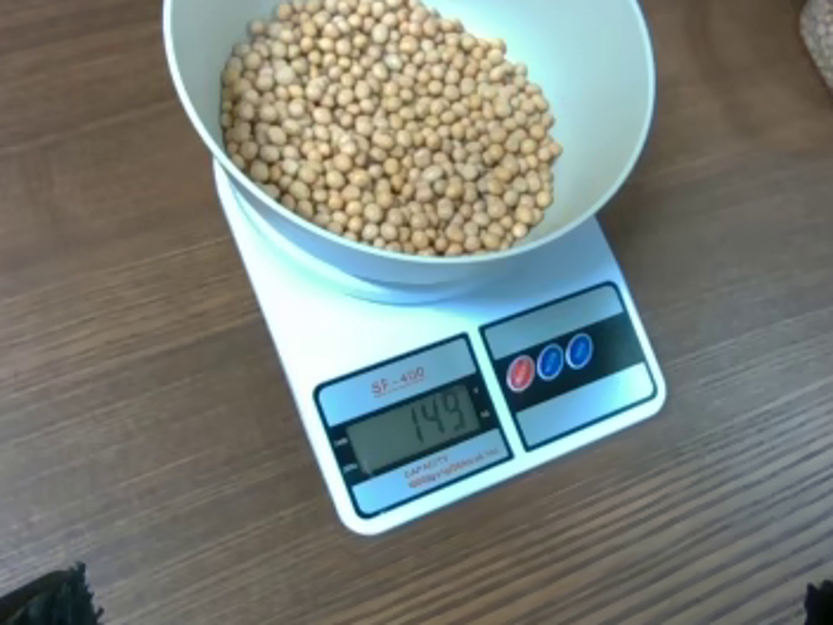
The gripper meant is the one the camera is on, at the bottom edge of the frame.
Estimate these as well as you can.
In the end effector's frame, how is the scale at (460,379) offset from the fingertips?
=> Left by 0.5 cm, down by 7.9 cm, forward by 20.7 cm.
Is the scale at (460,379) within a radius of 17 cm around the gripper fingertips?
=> No.
